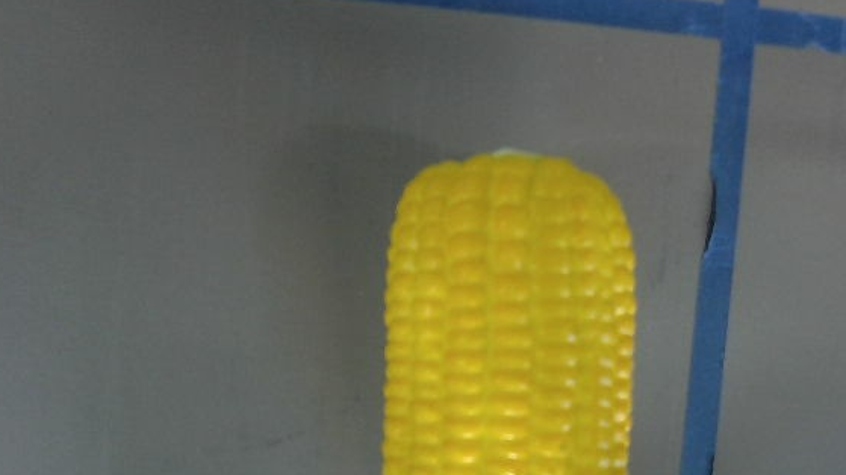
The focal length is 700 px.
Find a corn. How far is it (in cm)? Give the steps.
Location: (510, 292)
Edge pixels: (385, 424), (629, 428)
Size in pixels = √((629 − 385)² + (428 − 424)²) = 244 px
True size ≈ 4.6 cm
Distance from the camera = focal length × true size / size in pixels = 700 × 4.6 / 244 = 13.2 cm
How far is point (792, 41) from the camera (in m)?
0.192
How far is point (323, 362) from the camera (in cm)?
18.6
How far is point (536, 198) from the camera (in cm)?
12.7
